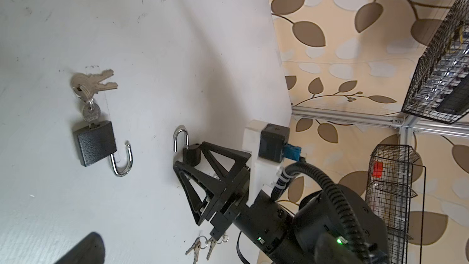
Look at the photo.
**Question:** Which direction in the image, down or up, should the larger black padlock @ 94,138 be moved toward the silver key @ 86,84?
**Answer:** Up.

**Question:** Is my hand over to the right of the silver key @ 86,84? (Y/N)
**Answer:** Y.

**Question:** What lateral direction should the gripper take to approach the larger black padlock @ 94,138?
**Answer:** Left.

